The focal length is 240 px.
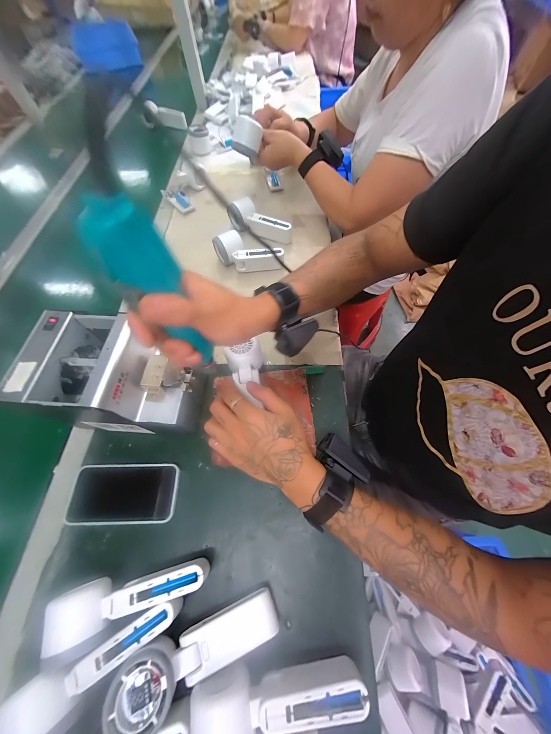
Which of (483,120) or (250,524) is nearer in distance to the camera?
(250,524)

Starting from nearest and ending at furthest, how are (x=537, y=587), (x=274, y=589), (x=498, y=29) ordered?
1. (x=537, y=587)
2. (x=274, y=589)
3. (x=498, y=29)

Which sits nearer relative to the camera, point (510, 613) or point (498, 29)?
point (510, 613)

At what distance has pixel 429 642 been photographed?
0.48 m

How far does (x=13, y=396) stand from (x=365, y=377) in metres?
0.57

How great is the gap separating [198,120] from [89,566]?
1332 millimetres

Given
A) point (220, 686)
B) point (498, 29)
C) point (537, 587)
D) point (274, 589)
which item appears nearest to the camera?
point (537, 587)

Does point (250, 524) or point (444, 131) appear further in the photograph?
point (444, 131)

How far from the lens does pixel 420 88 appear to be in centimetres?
39.0

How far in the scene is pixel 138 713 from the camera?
215 millimetres

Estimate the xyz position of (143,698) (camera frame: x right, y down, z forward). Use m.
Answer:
(-0.123, 0.310, 0.220)

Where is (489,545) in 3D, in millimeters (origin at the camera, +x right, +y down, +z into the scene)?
(500, 418, 552)

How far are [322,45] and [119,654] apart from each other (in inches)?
81.69

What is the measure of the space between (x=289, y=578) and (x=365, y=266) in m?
0.44

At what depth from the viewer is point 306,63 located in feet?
3.62

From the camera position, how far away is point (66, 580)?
287 millimetres

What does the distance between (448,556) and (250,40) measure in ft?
6.68

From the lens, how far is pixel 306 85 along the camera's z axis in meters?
0.93

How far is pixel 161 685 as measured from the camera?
0.23 metres

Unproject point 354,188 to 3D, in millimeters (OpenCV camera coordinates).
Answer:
(165, -374, 492)

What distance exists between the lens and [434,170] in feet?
1.44

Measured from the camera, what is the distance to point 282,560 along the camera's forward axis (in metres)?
0.30

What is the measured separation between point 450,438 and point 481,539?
0.55 meters
